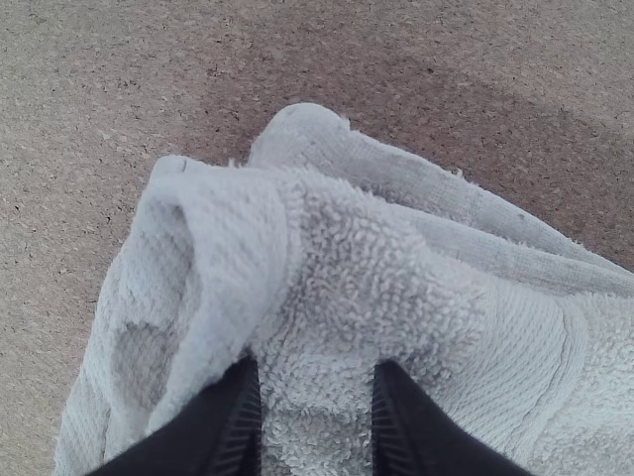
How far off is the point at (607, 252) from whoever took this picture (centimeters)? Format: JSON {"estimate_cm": 14.0}
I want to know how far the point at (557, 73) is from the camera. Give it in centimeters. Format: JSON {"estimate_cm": 13.4}
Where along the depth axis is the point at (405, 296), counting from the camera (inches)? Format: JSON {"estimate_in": 4.2}
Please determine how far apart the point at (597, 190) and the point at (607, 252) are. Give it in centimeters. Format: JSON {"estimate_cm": 1.8}
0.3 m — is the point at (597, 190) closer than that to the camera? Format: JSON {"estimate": true}
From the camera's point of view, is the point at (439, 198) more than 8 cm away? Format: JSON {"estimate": true}
